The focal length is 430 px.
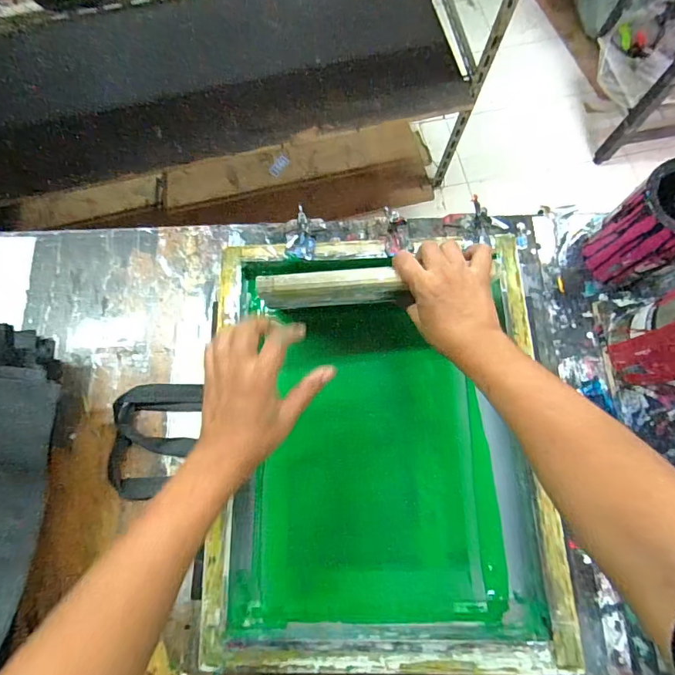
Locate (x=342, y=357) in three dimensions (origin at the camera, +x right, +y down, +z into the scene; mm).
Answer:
(5, 26, 582)

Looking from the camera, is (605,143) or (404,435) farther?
(605,143)

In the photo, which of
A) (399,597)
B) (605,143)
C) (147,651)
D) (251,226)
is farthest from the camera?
(605,143)

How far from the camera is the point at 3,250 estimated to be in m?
1.115

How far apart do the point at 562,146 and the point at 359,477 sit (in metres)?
1.684

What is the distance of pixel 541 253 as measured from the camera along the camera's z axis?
0.629 m

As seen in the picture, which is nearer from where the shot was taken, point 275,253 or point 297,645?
point 297,645

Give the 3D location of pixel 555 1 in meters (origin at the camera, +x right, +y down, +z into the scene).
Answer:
(0.939, -1.452, 1.852)

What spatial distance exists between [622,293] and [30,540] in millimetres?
789

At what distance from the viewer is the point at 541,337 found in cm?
59.6

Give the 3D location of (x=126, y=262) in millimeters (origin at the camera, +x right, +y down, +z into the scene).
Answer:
(-322, -115, 644)

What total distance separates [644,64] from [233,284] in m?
1.599

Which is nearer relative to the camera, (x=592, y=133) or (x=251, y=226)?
(x=251, y=226)

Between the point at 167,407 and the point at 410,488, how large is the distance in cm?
34.0

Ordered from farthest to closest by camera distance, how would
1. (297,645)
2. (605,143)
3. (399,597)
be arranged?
(605,143) > (399,597) > (297,645)

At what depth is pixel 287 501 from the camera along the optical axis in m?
0.550

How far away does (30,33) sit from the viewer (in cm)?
75.5

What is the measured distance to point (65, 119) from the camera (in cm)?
90.0

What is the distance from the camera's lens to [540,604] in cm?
50.3

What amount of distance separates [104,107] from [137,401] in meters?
0.765

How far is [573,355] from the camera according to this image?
58.9 cm

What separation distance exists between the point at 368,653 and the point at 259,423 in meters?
0.286

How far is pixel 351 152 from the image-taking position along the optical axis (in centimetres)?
161.8
